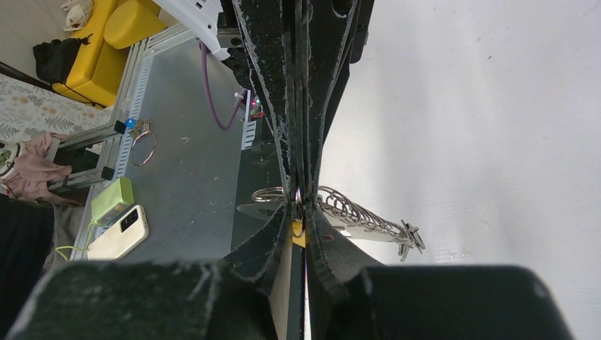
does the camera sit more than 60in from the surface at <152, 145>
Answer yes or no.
No
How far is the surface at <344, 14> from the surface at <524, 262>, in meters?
Approx. 0.34m
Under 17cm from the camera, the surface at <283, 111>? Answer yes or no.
Yes
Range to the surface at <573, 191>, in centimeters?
Approx. 32cm
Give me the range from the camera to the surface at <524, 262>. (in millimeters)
Approx. 322mm
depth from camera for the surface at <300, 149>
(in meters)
Approx. 0.13m
